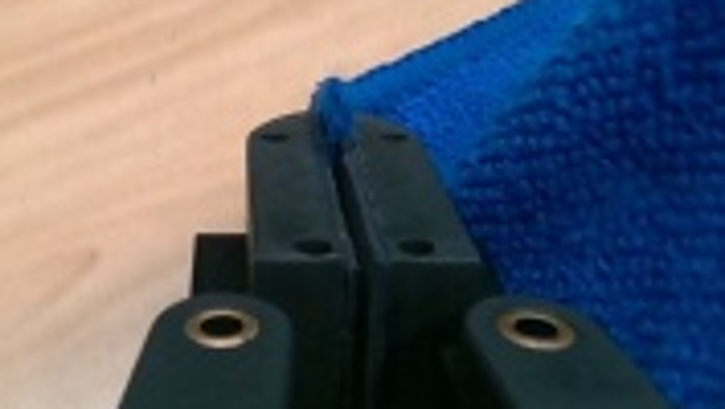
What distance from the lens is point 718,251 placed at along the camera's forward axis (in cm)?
9.9

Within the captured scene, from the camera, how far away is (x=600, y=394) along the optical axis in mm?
66

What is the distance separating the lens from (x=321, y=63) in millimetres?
247

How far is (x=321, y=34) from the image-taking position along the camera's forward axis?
0.254 metres

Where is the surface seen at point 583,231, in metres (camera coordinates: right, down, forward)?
(0.027, 0.003, 0.114)

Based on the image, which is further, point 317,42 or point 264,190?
point 317,42

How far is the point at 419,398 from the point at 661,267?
3.5cm

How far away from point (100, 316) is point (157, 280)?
15mm

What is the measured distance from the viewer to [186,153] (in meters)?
0.223

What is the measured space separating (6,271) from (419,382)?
142 millimetres

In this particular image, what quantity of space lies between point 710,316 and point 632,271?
10mm

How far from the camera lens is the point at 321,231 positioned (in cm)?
8.7

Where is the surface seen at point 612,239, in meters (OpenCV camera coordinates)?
(0.029, 0.004, 0.109)

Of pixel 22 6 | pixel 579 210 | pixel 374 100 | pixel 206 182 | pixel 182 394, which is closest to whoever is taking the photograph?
pixel 182 394

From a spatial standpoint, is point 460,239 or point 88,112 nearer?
point 460,239

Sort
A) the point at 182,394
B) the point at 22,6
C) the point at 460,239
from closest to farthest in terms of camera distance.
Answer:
the point at 182,394 < the point at 460,239 < the point at 22,6

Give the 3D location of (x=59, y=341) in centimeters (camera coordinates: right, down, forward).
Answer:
(-6.6, 3.0, 18.8)

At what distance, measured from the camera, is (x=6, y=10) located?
0.247 metres

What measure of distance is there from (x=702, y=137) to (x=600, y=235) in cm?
1.9

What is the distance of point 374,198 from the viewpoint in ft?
0.305

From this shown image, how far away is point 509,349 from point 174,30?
0.200 metres

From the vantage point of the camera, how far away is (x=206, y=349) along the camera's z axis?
0.069 m

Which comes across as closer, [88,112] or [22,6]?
[88,112]
